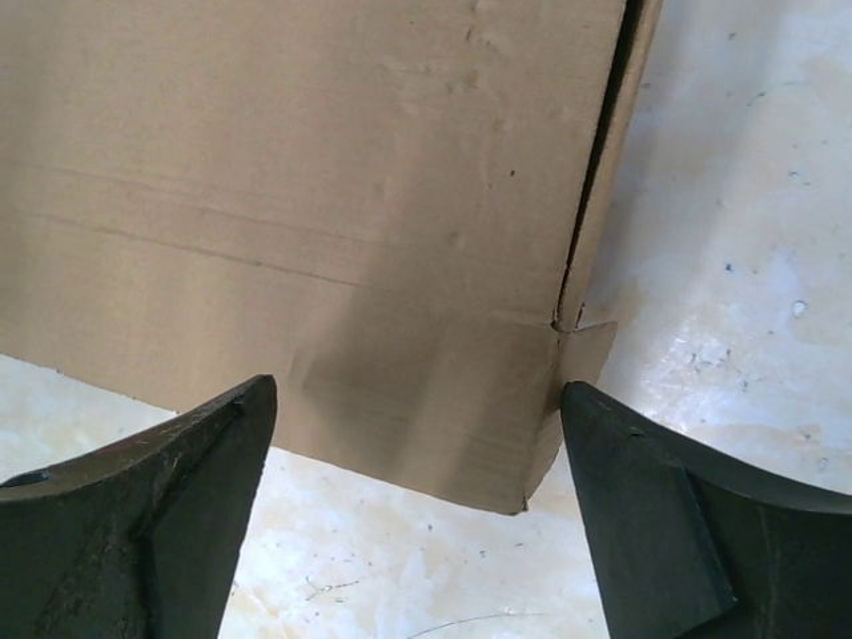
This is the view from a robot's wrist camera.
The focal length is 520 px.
**What distance along the pointing axis separates the jaws from the box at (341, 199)? No need to be exact. Don't use digits.**
Forty millimetres

**In the photo, does the box appear to the left of the hand? Return a boolean.**
True

